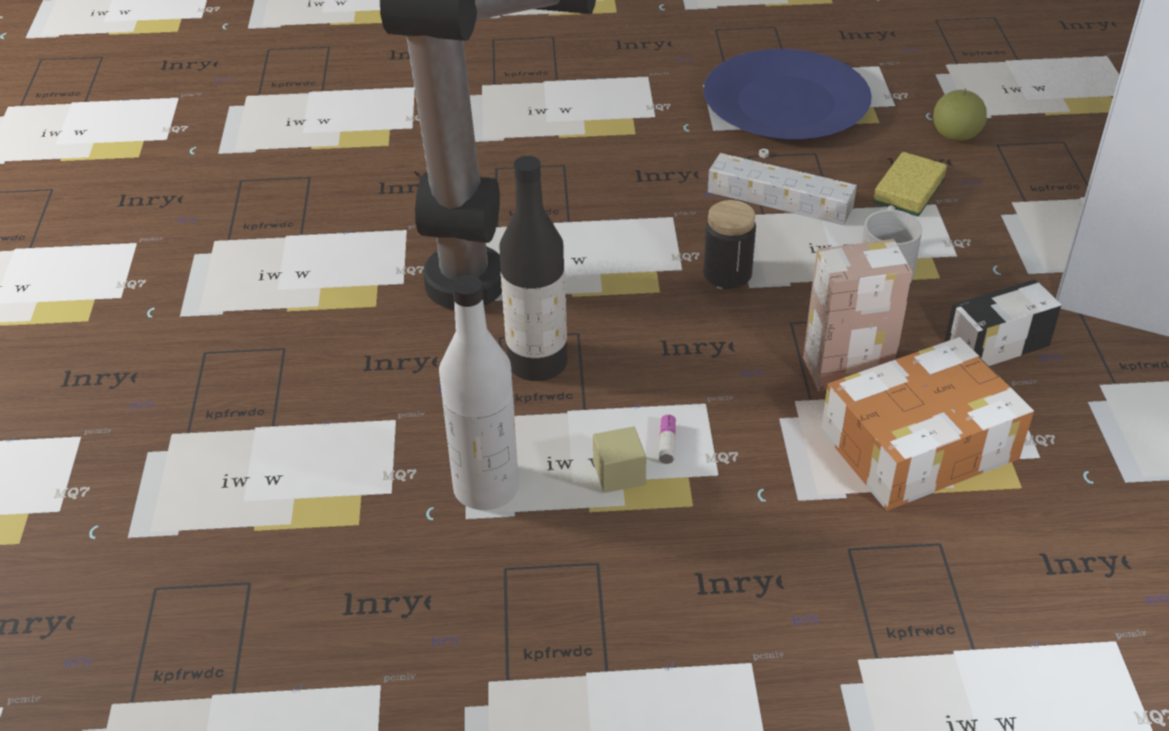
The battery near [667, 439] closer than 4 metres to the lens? yes
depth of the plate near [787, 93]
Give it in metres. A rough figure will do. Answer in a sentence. The plate near [787, 93] sits 2.2 metres from the camera.
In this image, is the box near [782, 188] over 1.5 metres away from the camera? yes
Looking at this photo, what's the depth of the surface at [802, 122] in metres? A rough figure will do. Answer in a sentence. Measured from the camera, the surface at [802, 122] is 2.1 metres away.
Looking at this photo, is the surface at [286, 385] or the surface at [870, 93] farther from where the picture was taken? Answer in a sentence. Checking the surface at [286, 385] against the surface at [870, 93], the farther from the camera turns out to be the surface at [870, 93].
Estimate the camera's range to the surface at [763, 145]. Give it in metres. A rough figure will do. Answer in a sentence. The range from the camera to the surface at [763, 145] is 2.1 metres.
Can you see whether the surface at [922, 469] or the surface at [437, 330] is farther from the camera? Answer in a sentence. Between the surface at [922, 469] and the surface at [437, 330], the more distant from the lens is the surface at [437, 330].
